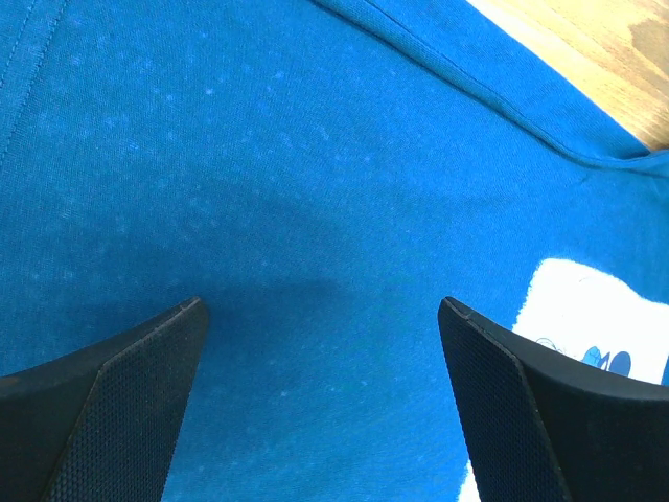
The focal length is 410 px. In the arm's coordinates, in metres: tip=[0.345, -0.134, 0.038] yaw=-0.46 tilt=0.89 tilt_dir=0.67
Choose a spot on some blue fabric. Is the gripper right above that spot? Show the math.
Blue fabric: pixel (324, 167)
Spot straight below the gripper: (296, 296)
Gap right in the picture ≈ 0.013 m
Gap up in the picture ≈ 0.053 m
Picture right, in the arm's axes = (cos(yaw), sin(yaw)) = (cos(-0.46), sin(-0.46)) = (0.896, -0.444)
Picture up, in the arm's axes = (-sin(yaw), cos(yaw)) = (0.444, 0.896)
Move = gap right · picture right + gap up · picture up = 0.013 · (0.896, -0.444) + 0.053 · (0.444, 0.896) = (0.035, 0.042) m
Goal = tip + move = (0.345, -0.134) + (0.035, 0.042) = (0.380, -0.092) m
Length of the move = √(0.035² + 0.042²) = 0.055 m
Lined up (within 0.02 m)? 0.055 ≥ 0.02, so no
